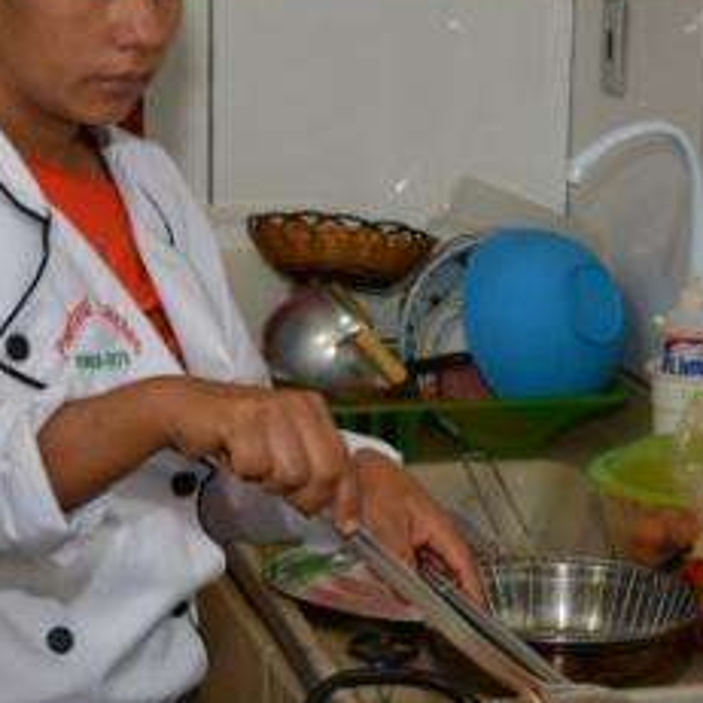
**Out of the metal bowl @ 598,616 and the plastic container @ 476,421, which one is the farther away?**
plastic container

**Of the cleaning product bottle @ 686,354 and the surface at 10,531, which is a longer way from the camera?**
cleaning product bottle @ 686,354

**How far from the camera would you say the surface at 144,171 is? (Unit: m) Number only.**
3.34

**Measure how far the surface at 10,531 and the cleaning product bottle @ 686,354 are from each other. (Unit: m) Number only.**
1.15

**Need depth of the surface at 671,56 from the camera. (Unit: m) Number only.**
3.90

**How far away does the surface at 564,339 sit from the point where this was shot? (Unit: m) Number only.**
3.86

